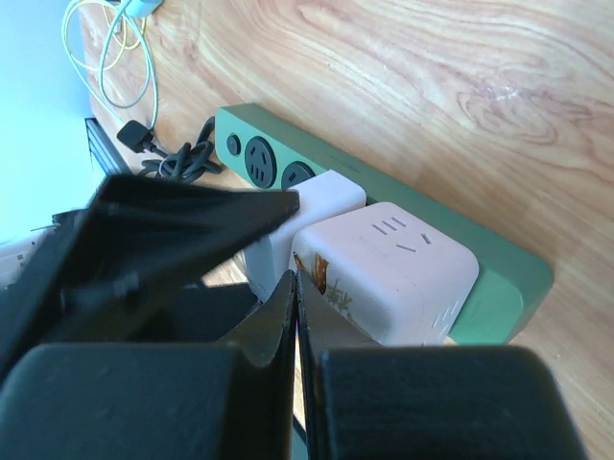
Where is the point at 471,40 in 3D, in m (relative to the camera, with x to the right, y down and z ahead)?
(0.073, -0.081, 0.159)

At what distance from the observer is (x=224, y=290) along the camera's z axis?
203 mm

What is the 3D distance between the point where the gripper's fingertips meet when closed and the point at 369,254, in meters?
0.031

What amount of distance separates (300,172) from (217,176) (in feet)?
0.601

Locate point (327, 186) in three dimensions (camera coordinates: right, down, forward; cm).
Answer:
(1.2, -2.0, 18.0)

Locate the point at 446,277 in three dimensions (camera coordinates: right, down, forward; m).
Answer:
(0.052, 0.018, 0.133)

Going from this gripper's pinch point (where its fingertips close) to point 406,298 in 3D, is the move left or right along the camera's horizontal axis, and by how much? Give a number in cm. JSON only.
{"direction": "right", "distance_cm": 3.4}

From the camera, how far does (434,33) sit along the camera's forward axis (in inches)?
6.71

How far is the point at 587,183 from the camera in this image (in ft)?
0.461

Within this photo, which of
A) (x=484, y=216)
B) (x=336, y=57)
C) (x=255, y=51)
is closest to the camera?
(x=484, y=216)

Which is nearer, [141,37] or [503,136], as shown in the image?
[503,136]

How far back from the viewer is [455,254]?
0.142 m

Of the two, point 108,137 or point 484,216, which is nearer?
point 484,216

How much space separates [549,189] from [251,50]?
0.225 meters

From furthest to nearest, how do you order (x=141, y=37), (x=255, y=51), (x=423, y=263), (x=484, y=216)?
(x=141, y=37) → (x=255, y=51) → (x=484, y=216) → (x=423, y=263)

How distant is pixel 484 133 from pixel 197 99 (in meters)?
0.293

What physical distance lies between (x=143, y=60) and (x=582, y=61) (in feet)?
1.525

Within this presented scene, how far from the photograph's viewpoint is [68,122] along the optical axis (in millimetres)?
764

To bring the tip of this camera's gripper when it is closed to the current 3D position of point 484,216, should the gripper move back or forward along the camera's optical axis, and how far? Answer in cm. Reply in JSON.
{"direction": "forward", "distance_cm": 2.7}

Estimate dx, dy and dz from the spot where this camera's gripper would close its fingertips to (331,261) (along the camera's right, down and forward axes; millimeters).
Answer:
(11, -9, -16)

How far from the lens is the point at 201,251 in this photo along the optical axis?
5.30 inches

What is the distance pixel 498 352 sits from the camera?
33mm

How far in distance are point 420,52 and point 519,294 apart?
0.120 m

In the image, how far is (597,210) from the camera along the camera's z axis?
140 mm

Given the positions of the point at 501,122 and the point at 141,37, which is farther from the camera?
the point at 141,37

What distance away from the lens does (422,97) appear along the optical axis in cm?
18.4

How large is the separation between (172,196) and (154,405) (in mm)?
142
